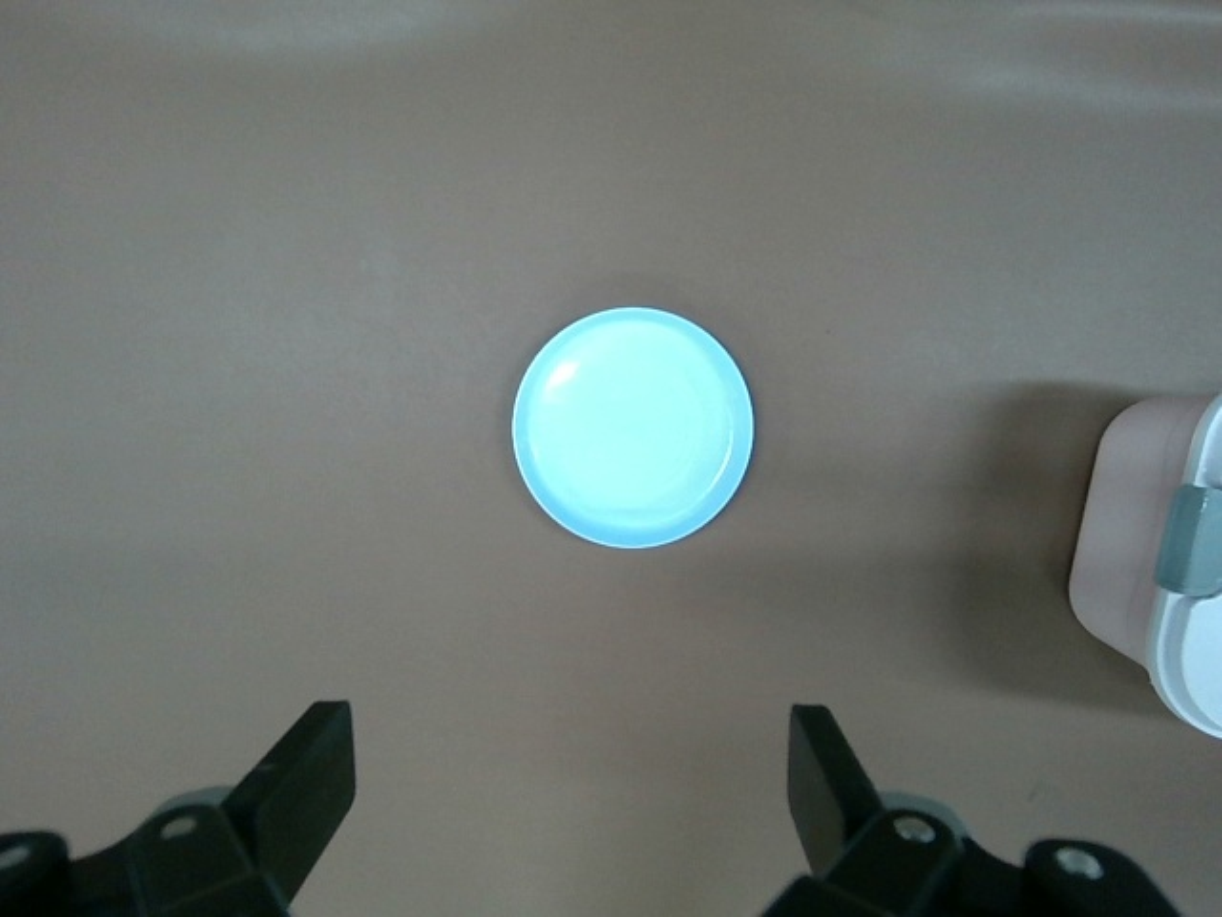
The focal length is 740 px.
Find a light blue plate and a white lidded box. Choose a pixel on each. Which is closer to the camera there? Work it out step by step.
Light blue plate: at (634, 426), depth ≈ 58.5 cm
White lidded box: at (1165, 574), depth ≈ 44.4 cm
Depths: 44.4 < 58.5
Answer: white lidded box
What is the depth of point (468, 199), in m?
0.577
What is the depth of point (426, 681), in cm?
61.2
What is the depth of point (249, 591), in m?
0.607
